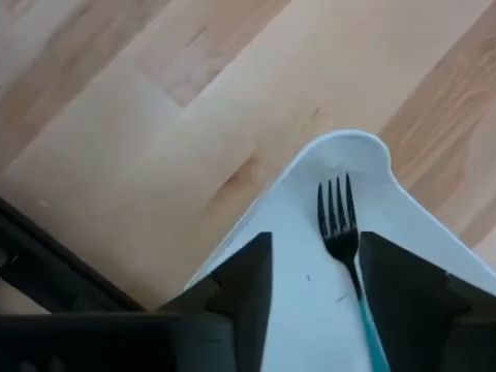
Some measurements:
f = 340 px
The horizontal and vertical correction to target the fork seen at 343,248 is 1 inch right and 2 inches down.
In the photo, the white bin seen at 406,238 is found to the right of the gripper.
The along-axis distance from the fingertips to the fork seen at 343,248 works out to 4 inches.
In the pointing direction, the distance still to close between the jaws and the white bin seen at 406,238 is 4 inches.
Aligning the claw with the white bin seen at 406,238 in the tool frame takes 3 inches right and 2 inches down.
